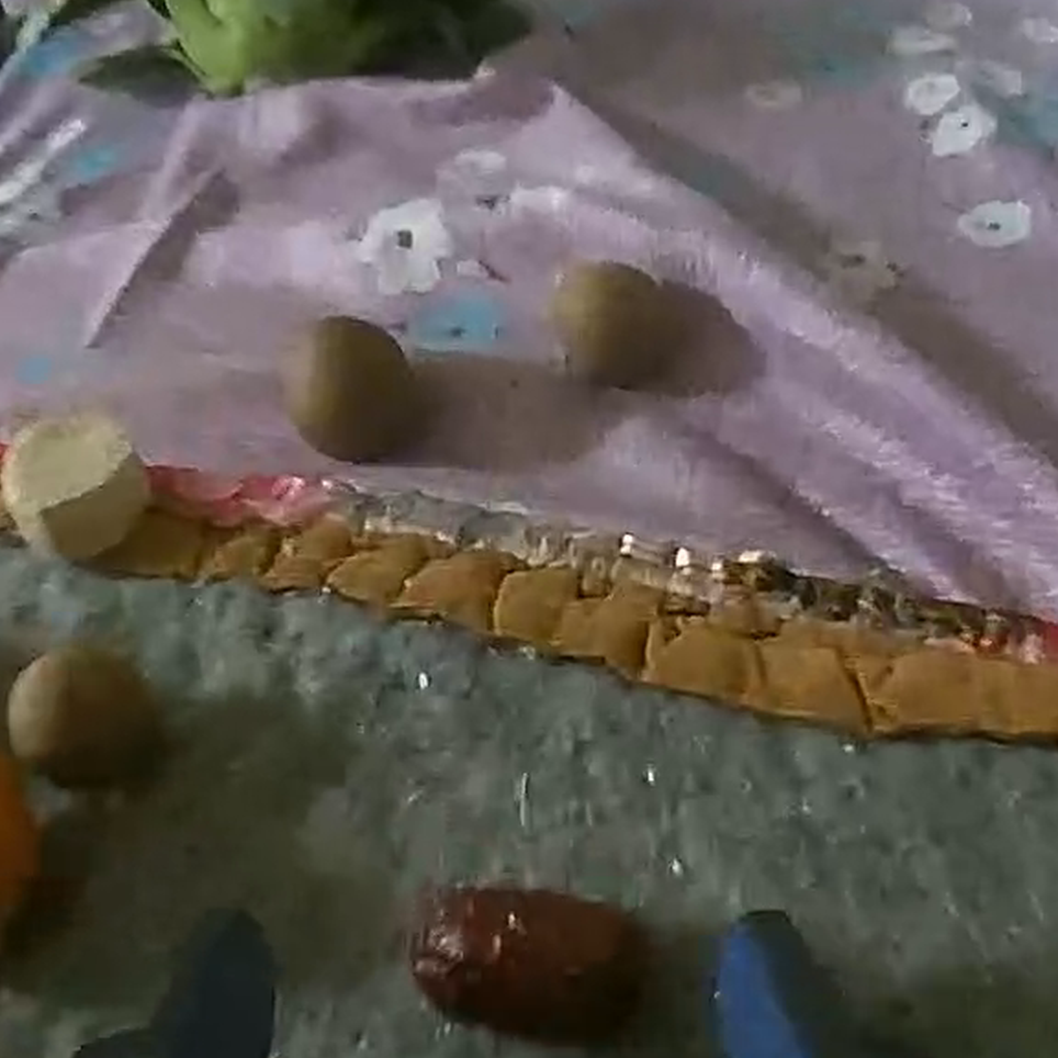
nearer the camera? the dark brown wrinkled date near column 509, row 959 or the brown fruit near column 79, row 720 The dark brown wrinkled date
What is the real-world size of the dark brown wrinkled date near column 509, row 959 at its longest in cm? 2.8 centimeters
